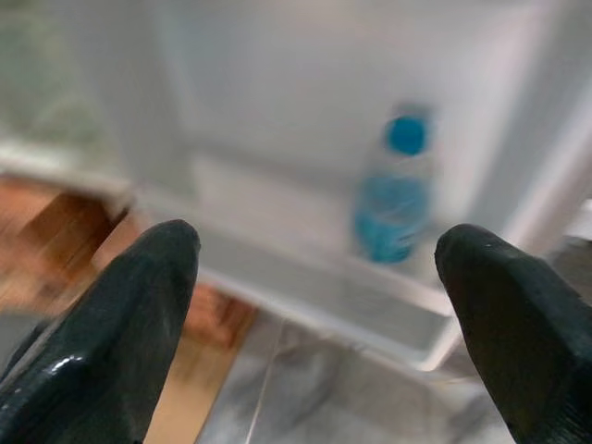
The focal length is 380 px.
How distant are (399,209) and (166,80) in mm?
262

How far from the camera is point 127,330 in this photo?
2.41 inches

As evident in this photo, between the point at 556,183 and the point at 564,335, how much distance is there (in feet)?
0.70

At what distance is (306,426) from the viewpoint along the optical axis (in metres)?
0.63

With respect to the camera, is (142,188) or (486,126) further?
(142,188)

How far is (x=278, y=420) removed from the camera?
25.16 inches

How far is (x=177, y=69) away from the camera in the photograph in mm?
374

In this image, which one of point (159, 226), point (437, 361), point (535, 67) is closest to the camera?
point (159, 226)

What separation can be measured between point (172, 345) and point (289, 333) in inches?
26.38

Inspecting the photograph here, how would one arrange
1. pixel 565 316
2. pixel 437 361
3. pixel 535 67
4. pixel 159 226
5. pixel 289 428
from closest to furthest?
1. pixel 565 316
2. pixel 159 226
3. pixel 535 67
4. pixel 437 361
5. pixel 289 428

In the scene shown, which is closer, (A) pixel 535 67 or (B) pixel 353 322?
(A) pixel 535 67

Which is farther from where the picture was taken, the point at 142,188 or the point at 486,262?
the point at 142,188

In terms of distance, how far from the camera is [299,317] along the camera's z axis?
0.39m

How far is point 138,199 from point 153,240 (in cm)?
35.9

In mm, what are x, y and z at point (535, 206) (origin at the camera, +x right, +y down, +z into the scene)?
(157, -7, 246)

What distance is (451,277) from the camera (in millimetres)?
93

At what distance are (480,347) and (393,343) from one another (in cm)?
30.1

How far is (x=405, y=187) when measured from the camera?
0.30 metres

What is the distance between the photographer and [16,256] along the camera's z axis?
0.84 m

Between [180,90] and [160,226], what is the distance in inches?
13.17

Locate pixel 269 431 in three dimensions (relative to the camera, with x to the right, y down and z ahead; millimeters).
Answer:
(-44, 361, 630)

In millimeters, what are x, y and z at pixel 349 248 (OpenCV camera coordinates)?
(54, 32, 383)

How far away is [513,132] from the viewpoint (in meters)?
0.27
